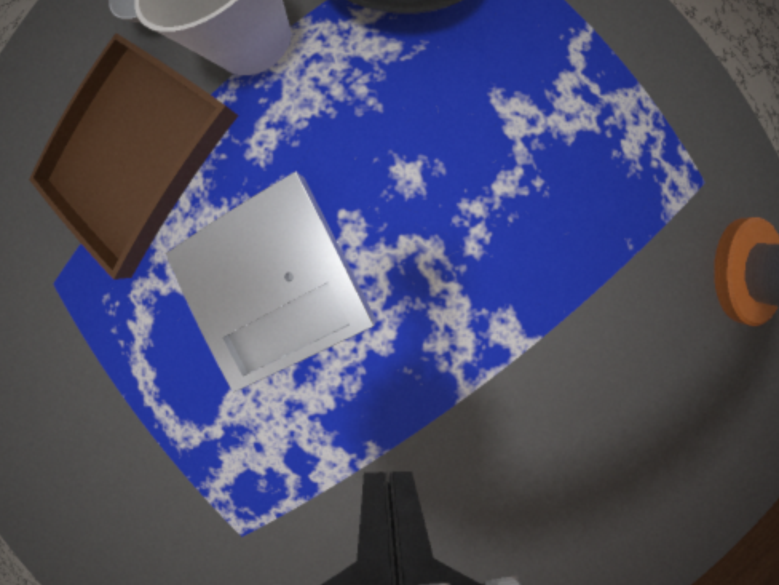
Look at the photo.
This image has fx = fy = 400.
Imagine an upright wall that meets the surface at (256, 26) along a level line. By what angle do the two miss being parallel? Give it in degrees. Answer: 8°
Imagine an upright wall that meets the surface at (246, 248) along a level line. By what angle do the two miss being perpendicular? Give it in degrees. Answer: 0°
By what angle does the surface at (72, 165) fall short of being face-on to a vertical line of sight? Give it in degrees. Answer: 0°
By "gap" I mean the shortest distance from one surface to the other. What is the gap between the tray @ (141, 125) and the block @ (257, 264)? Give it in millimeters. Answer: 28 mm
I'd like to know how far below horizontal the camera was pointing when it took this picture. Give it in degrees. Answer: 84°
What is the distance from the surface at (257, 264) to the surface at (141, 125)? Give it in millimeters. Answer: 165 mm
